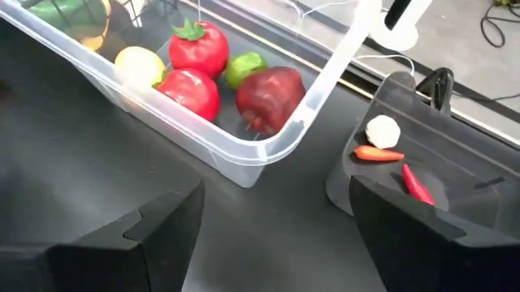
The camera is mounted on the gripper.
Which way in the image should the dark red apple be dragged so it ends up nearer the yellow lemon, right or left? left
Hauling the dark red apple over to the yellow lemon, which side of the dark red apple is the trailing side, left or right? right
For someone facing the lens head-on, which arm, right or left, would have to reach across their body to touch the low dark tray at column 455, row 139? right
